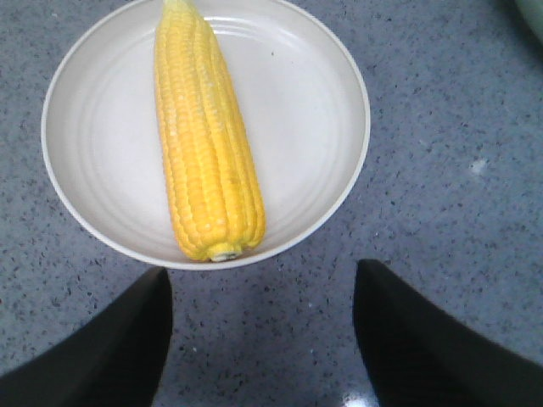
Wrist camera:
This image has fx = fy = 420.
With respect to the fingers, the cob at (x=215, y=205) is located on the left.
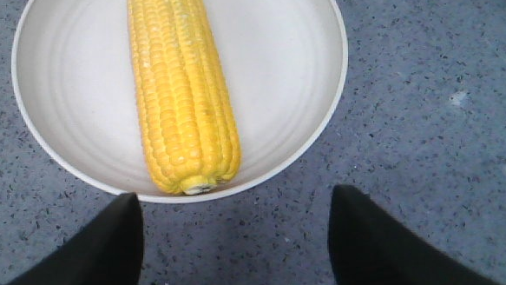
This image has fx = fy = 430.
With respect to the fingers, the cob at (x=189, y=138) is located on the left.
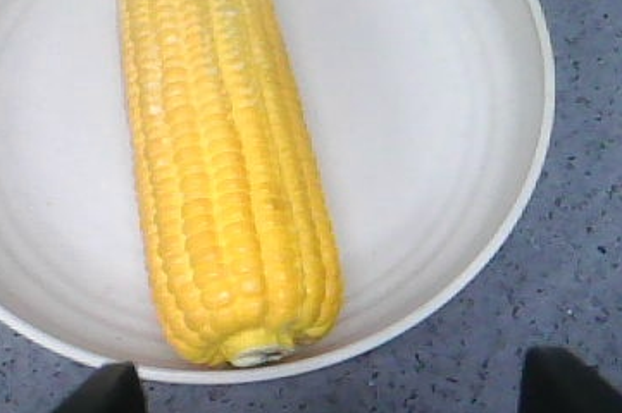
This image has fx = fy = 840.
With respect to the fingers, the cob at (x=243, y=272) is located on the left.
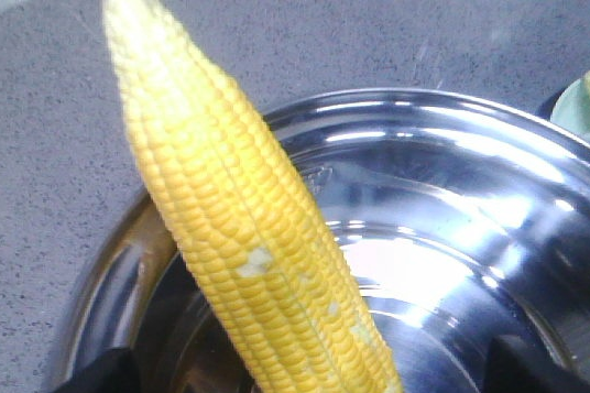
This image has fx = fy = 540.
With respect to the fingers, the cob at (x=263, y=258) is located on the left.
